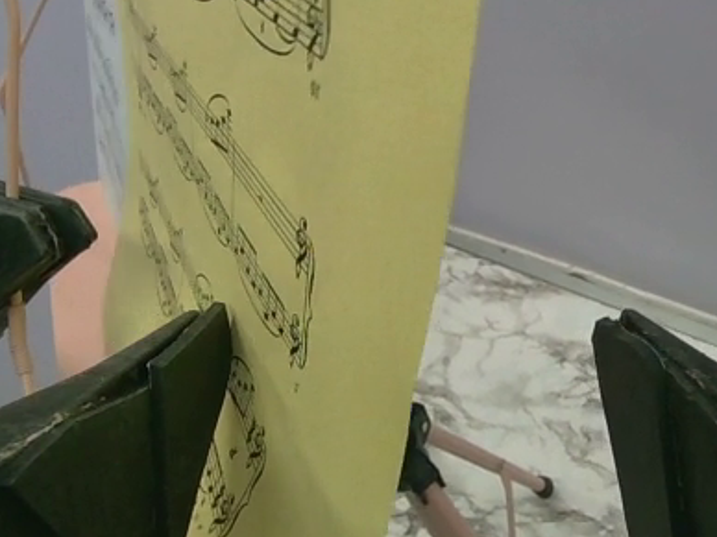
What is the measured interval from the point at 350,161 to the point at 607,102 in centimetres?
64.8

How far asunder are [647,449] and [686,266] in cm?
70.8

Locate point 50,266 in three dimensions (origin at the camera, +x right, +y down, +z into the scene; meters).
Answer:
(-0.081, -0.001, 0.203)

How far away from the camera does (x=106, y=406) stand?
10.0 cm

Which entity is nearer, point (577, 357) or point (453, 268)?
point (577, 357)

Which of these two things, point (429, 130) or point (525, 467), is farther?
point (525, 467)

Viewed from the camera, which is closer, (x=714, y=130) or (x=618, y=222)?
(x=714, y=130)

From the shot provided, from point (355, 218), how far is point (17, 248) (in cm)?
12.7

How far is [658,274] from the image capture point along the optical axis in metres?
0.789

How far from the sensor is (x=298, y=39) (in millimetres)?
107

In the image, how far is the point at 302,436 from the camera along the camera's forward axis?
0.385 feet

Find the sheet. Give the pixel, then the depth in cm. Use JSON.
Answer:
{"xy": [311, 61], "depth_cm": 10.4}

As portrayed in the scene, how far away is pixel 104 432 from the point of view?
9.9 centimetres

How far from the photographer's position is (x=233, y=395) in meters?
0.144

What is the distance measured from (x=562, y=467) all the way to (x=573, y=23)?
1.409 ft

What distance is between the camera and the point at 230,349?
14.9cm

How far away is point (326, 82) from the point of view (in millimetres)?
101

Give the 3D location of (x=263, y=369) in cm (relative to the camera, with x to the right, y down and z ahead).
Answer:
(-1.6, 1.8, 13.1)
